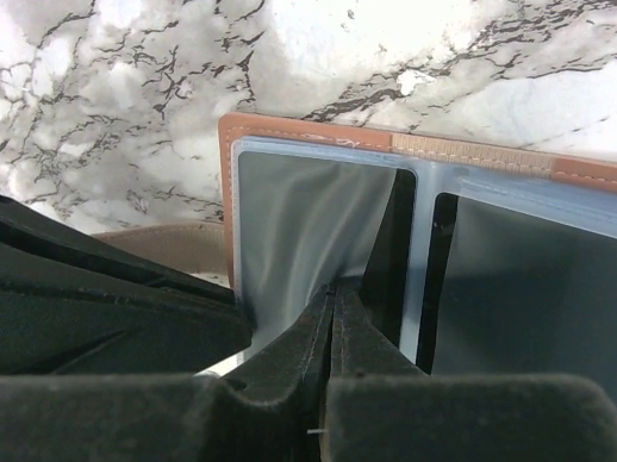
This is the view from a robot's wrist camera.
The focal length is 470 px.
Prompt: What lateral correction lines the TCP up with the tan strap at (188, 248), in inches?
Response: 2.3 inches to the left

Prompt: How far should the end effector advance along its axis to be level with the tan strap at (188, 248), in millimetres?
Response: 31 millimetres

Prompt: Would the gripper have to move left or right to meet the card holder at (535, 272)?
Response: Right

